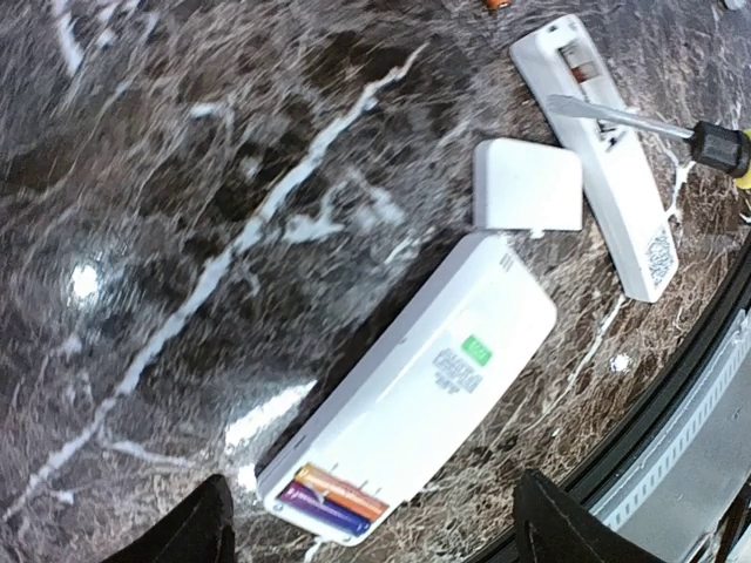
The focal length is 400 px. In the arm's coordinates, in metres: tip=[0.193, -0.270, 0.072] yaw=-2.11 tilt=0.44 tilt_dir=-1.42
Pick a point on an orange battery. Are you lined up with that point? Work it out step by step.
Orange battery: at (317, 480)
Spot straight below the gripper: (331, 422)
Offset right in the picture ≈ -0.008 m
Offset up in the picture ≈ -0.024 m
Picture right, in the arm's axes = (cos(yaw), sin(yaw)) = (cos(-2.11), sin(-2.11)) = (-0.513, -0.858)
Picture up, in the arm's axes = (-sin(yaw), cos(yaw)) = (0.858, -0.513)
Move = offset right × picture right + offset up × picture up = -0.008 × (-0.513, -0.858) + (-0.024) × (0.858, -0.513) = (-0.016, 0.019) m
Goal = tip + move = (0.193, -0.270) + (-0.016, 0.019) = (0.177, -0.251) m
Distance to move = √((-0.016)² + 0.019²) = 0.025 m
Lined up (within 0.02 m)? 0.025 ≥ 0.02, so no
